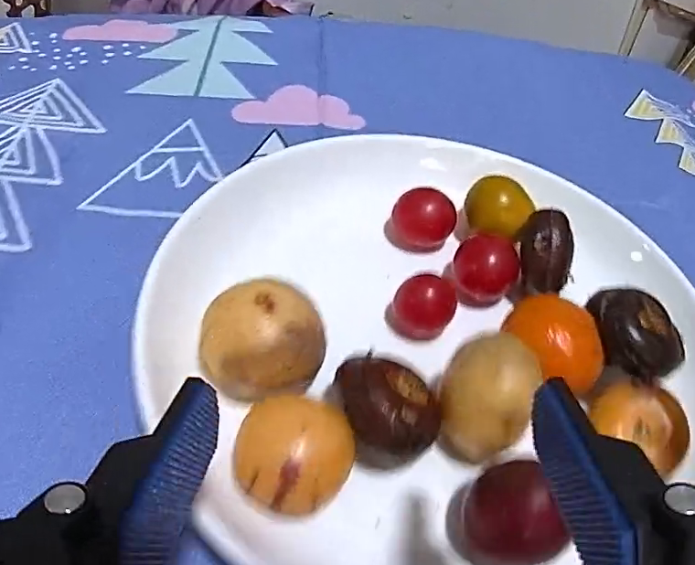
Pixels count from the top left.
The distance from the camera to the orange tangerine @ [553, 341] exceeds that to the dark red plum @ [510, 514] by five centimetres.
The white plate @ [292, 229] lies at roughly twenty-six centimetres from the camera.
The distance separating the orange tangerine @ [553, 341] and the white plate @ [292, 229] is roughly thirteen centimetres.
